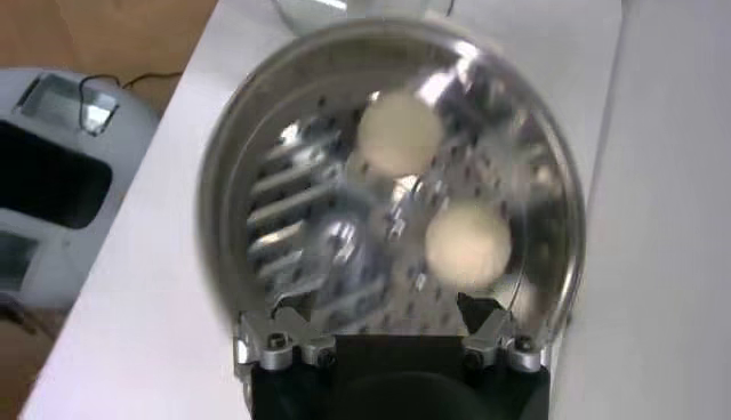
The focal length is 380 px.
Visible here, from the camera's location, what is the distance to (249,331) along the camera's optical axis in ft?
0.522

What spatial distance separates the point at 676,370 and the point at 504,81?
0.529m

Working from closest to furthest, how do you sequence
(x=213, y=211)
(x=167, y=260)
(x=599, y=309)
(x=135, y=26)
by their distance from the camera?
(x=213, y=211), (x=167, y=260), (x=599, y=309), (x=135, y=26)

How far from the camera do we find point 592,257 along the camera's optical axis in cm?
54.3

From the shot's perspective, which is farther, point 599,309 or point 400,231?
point 599,309

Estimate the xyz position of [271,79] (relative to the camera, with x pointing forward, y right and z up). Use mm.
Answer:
(278, -73, 99)

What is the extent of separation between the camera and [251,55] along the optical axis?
1.636ft

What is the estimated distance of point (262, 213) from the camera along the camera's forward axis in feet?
1.062

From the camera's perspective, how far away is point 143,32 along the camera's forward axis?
115.0 cm

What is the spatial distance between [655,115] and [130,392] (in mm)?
832

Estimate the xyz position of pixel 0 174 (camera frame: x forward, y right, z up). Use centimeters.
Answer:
(70.9, -70.4, 7.2)

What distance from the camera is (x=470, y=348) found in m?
0.151

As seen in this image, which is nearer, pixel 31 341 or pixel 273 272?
pixel 273 272

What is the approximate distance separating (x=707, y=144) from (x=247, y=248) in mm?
745

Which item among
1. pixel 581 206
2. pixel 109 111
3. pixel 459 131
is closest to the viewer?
pixel 581 206

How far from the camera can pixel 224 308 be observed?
243mm

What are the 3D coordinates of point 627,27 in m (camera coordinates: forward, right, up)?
(0.623, 0.434, 0.309)

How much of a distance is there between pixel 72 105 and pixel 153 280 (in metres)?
0.798

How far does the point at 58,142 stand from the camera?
84.0 centimetres

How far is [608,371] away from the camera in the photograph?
0.519 metres

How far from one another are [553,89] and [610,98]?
102 millimetres

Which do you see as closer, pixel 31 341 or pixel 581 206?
pixel 581 206

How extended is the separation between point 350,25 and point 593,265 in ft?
1.572
